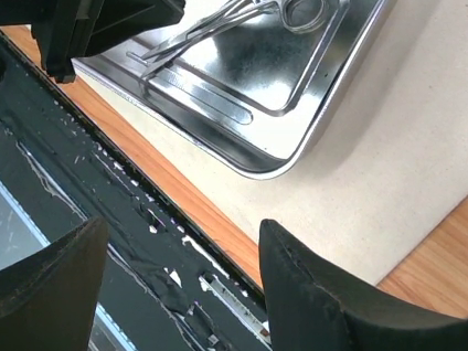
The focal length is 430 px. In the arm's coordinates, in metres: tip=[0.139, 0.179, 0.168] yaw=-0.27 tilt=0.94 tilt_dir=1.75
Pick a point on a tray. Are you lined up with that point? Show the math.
Tray: pixel (253, 94)
Spot straight below the gripper: (312, 193)
Offset right in the picture ~ -0.042 m
Offset up in the picture ~ 0.068 m
Picture right, in the arm's axes = (cos(yaw), sin(yaw)) = (cos(-0.27), sin(-0.27)) = (0.964, -0.267)
Picture up, in the arm's axes = (-sin(yaw), cos(yaw)) = (0.267, 0.964)
Move = offset right * picture right + offset up * picture up = -0.042 * (0.964, -0.267) + 0.068 * (0.267, 0.964) = (-0.022, 0.077) m
Goal = tip + move = (0.139, 0.179) + (-0.022, 0.077) = (0.117, 0.256) m
Length of the move = sqrt((-0.022)**2 + 0.077**2) = 0.080 m
Lined up (within 0.02 m)? 0.080 >= 0.02, so no
